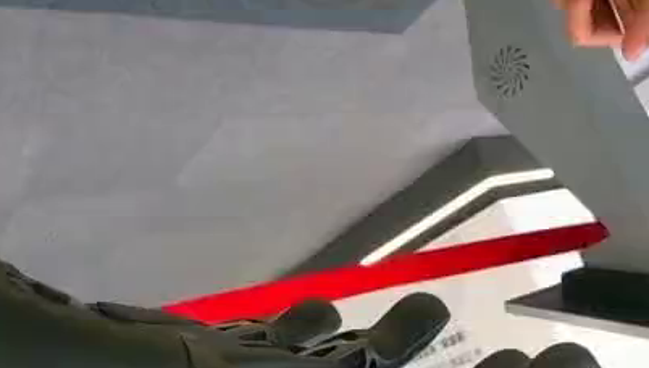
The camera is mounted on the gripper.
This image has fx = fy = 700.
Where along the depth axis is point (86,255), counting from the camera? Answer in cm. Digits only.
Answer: 302.1
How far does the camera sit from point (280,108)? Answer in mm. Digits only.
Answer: 2317
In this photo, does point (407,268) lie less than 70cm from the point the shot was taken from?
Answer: No
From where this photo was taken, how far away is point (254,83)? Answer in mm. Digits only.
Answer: 2111
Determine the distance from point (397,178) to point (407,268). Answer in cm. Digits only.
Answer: 238.6
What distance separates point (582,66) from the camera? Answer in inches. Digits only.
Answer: 47.3
